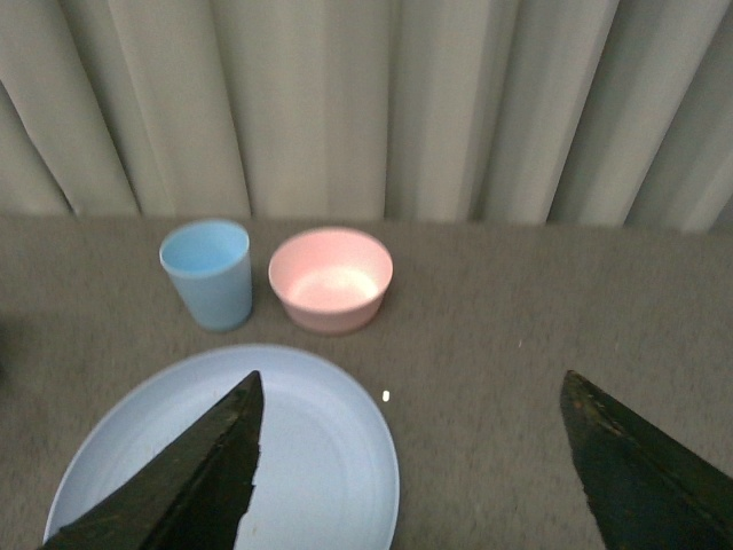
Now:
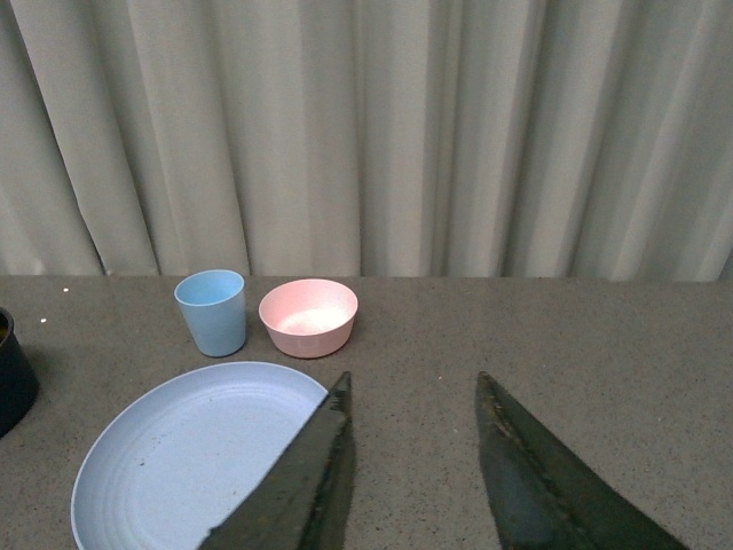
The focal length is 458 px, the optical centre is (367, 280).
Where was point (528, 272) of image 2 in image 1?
[584, 218]
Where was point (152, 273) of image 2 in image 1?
[131, 211]
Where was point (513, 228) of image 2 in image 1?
[572, 165]
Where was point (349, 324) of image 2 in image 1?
[382, 294]
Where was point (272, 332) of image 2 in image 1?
[287, 304]
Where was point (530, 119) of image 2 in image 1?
[620, 21]
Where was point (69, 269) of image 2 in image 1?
[26, 205]
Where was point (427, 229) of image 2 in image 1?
[471, 165]
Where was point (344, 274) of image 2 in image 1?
[365, 217]
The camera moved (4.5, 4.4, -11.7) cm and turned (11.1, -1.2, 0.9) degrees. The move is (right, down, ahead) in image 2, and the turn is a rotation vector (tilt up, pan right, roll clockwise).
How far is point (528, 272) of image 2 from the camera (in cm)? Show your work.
Match in image 1: (584, 218)
Lens distortion: small
With the camera's turn undone = (584, 218) rotated by (-11.1, 1.2, -0.9) degrees = (594, 303)
Parallax in x = 594 - 528 = 66 px
Pixels from centre = 594 - 367 = 227 px
Depth = (focal length · move right - pixels from centre · move ahead) / parallax = (458 · 4.5 - 227 · (-11.7)) / 66 = (2061 - (-2655.9)) / 66 = 4716.9 / 66 = 71.5 cm
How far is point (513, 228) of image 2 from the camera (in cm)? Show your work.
Match in image 1: (572, 165)
Lens distortion: small
With the camera's turn undone = (572, 165) rotated by (-11.1, 1.2, -0.9) degrees = (576, 252)
Parallax in x = 576 - 513 = 63 px
Pixels from centre = 576 - 367 = 209 px
Depth = (focal length · move right - pixels from centre · move ahead) / parallax = (458 · 4.5 - 209 · (-11.7)) / 63 = (2061 - (-2445.3)) / 63 = 4506.3 / 63 = 71.5 cm
